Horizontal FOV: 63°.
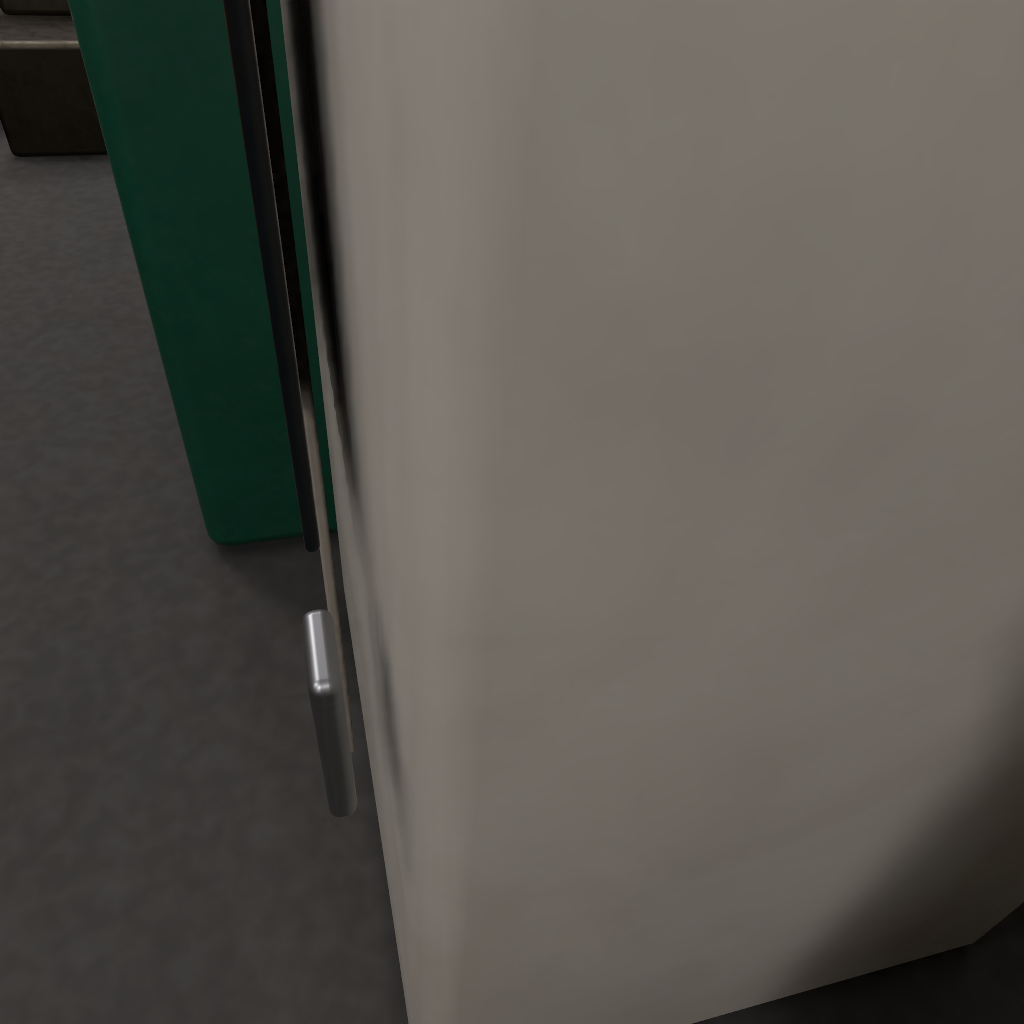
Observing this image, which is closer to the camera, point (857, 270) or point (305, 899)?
point (857, 270)

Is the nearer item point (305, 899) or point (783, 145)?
point (783, 145)

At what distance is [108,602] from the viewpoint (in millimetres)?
1889

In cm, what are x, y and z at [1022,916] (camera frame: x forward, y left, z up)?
(151.5, -92.3, -73.2)

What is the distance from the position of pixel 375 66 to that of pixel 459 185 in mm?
51

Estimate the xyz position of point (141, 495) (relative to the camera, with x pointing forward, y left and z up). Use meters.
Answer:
(2.143, 0.948, 0.042)

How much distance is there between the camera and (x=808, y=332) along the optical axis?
15.13 inches

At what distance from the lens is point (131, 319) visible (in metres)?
2.727

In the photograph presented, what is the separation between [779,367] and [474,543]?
172mm

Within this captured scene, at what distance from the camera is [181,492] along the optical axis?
2161mm

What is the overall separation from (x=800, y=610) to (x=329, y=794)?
1.352 ft

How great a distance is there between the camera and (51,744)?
163.0cm

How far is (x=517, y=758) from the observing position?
0.590 m

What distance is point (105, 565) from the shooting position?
196.7cm

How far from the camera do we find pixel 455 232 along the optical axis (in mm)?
314

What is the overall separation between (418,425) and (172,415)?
2.213m

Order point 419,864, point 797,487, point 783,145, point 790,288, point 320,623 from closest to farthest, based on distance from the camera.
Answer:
point 783,145 → point 790,288 → point 797,487 → point 320,623 → point 419,864

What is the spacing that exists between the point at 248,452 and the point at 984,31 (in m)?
1.692

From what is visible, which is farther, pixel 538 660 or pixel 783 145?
pixel 538 660

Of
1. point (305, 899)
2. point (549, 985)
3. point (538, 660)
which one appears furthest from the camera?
point (305, 899)

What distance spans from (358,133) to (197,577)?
5.796 ft

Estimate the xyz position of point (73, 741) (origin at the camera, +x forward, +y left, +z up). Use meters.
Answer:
(1.638, 0.858, -0.449)

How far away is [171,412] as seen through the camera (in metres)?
2.394
